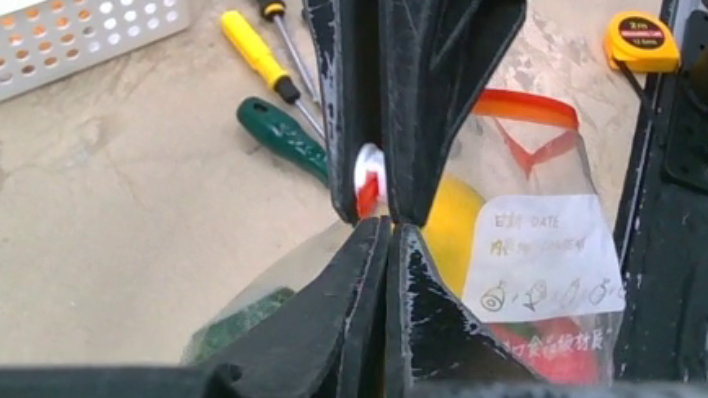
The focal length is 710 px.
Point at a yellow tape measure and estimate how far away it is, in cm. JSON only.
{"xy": [640, 46], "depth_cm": 58.6}
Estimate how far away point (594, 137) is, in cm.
54.6
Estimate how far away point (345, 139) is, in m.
0.170
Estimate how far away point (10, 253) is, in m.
0.420
